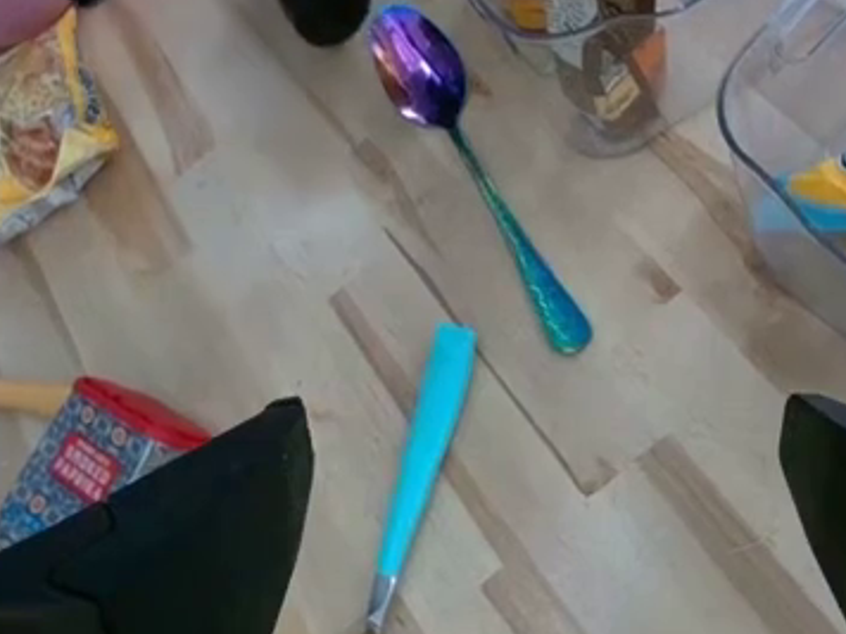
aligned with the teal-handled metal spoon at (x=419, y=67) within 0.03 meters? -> no
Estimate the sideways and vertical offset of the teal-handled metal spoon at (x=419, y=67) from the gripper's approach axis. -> 4.8 centimeters to the left, 3.2 centimeters up
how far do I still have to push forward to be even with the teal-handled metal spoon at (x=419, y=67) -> approx. 30.5 centimeters
